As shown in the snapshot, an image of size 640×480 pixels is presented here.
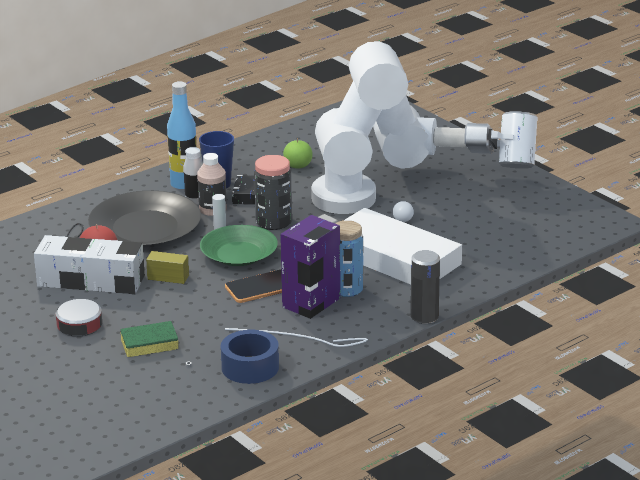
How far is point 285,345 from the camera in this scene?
130.94 inches

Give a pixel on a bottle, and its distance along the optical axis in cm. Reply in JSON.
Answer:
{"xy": [179, 134], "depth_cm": 379.5}

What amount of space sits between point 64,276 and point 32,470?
581mm

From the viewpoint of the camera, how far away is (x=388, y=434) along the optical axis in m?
4.58

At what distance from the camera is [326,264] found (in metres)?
3.39

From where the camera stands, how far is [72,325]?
10.968 feet

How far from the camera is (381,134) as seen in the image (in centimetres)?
381.5

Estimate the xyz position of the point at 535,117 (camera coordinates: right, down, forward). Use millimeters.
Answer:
(450, -256, 3783)

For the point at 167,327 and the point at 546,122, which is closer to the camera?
the point at 167,327

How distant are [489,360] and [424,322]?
152.0cm

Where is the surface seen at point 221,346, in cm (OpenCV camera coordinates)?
(-17.6, 19.0, 323.7)

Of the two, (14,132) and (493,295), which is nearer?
(493,295)

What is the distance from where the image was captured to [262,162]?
12.005ft

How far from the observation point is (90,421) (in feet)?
10.25

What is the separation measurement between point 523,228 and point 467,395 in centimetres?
111.4

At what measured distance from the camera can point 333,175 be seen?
374.3 cm

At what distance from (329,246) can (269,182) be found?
1.032 feet

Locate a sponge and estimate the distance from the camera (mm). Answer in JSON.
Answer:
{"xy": [149, 339], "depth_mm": 3302}

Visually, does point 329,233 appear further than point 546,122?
No
